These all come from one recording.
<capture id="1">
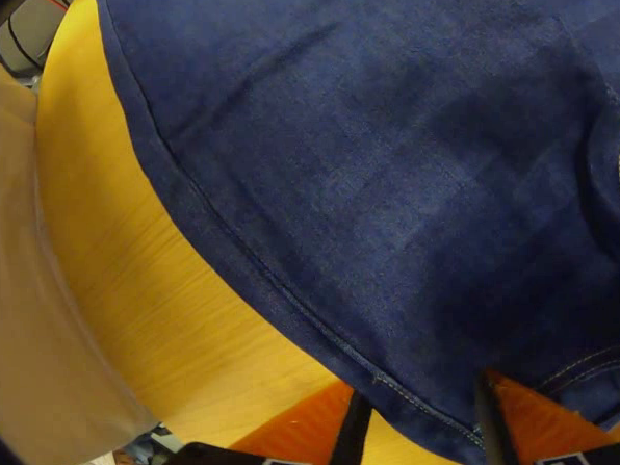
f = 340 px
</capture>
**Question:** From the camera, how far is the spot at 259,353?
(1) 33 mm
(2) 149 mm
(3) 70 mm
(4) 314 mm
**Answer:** 2

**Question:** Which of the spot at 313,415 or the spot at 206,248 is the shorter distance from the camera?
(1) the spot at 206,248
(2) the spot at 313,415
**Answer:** 2

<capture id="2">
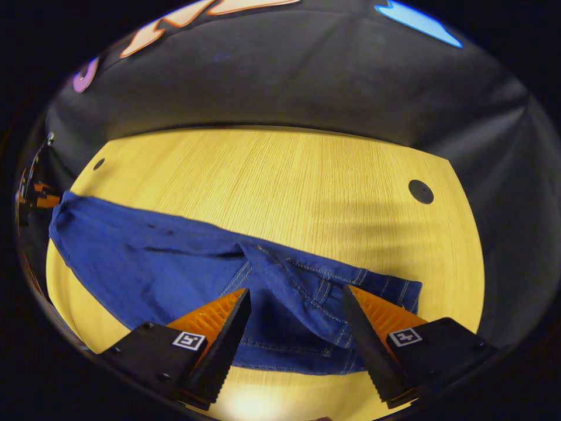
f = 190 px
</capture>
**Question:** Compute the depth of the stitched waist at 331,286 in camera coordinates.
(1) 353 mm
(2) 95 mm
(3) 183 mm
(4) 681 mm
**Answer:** 3

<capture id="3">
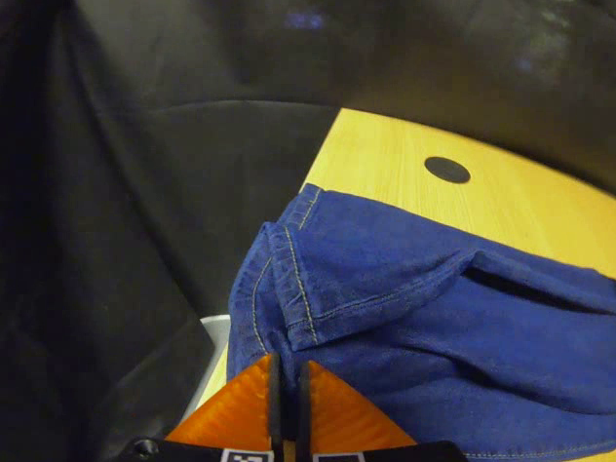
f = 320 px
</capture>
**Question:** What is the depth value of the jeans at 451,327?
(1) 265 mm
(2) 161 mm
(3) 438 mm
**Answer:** 2

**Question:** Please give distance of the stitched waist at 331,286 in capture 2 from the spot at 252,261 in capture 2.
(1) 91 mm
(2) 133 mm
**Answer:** 1

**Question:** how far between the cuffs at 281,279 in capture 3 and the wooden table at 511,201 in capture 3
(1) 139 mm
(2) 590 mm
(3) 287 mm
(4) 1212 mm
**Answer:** 3

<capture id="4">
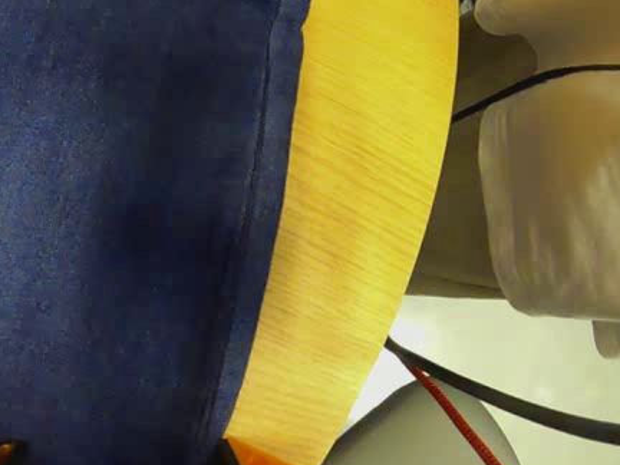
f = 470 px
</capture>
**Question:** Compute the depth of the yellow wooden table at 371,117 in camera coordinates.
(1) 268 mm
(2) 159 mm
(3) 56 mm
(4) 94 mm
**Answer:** 2

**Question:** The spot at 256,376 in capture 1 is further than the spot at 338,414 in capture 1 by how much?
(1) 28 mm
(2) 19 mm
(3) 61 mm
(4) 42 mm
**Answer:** 4

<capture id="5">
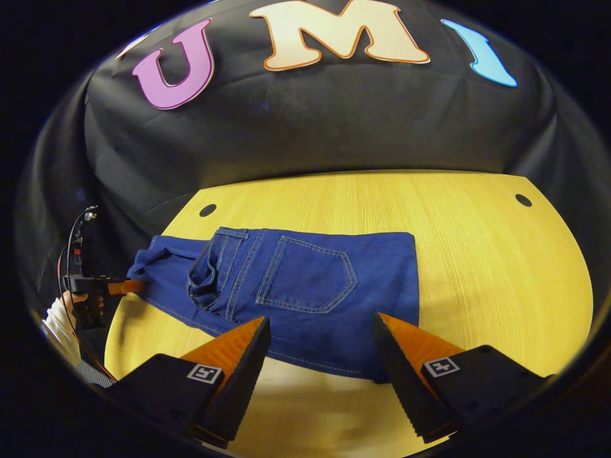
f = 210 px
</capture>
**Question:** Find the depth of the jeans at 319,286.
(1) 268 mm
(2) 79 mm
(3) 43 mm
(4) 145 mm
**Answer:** 1

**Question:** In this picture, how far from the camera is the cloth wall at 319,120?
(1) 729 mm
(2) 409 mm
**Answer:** 2

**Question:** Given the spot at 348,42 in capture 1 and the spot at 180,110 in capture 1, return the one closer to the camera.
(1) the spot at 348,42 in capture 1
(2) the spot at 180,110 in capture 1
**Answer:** 1

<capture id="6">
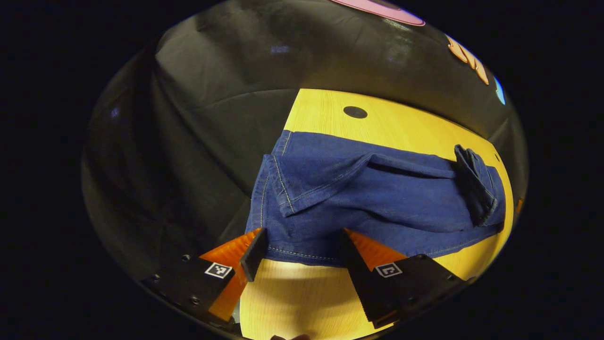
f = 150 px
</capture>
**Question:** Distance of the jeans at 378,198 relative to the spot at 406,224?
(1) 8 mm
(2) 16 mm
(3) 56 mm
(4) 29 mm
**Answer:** 3

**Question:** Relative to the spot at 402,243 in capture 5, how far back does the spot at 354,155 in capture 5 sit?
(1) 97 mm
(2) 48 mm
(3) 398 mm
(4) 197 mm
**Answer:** 4

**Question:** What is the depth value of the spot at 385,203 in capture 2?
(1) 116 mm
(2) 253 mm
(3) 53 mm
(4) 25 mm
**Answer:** 2

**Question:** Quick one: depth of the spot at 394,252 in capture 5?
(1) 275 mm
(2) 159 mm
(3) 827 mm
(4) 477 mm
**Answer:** 1

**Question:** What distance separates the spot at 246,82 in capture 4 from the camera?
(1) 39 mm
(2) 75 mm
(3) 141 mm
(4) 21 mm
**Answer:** 3

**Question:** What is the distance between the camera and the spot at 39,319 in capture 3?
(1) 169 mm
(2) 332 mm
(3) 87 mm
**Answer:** 2

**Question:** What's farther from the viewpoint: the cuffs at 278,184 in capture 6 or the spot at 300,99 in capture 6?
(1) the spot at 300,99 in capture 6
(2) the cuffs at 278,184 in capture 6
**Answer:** 1

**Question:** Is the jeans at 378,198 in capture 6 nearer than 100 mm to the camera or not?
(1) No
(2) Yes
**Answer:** 1

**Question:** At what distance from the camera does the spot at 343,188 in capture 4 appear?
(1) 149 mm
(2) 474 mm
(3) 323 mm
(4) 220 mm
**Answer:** 1

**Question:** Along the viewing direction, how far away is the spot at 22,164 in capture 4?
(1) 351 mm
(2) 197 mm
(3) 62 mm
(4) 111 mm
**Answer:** 4

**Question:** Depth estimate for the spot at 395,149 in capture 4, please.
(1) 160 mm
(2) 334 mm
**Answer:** 1

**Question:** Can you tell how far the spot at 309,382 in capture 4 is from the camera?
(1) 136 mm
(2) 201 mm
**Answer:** 1

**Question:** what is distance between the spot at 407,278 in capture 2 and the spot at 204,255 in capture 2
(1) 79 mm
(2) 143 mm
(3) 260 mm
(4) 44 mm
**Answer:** 3

